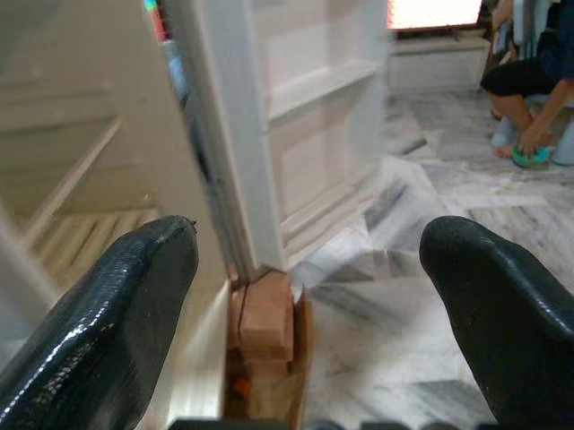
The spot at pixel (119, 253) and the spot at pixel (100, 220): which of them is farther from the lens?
The spot at pixel (100, 220).
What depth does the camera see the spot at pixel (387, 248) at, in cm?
114.2 centimeters.
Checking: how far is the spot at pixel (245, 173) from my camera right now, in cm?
61.7 centimeters.
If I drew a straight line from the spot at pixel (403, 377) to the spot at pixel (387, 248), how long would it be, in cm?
40.8 centimeters.
